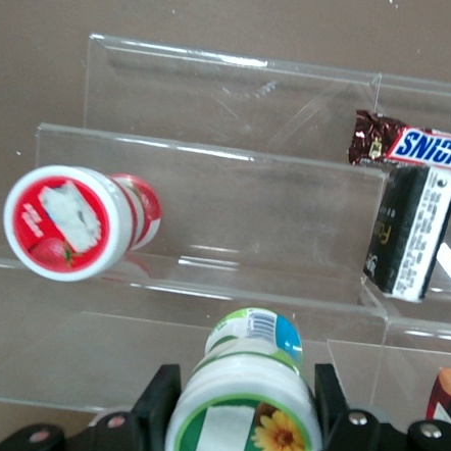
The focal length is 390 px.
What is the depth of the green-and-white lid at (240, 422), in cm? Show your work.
Actual size ≈ 4.8 cm
Edge pixels: (169, 422), (317, 422)
Apparent size = 317 − 169 = 148 px
Depth = focal length × actual size ÷ apparent size = 390 × 4.8 ÷ 148 = 12.6 cm
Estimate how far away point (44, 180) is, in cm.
17.7
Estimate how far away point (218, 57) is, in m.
0.334
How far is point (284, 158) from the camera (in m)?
0.346
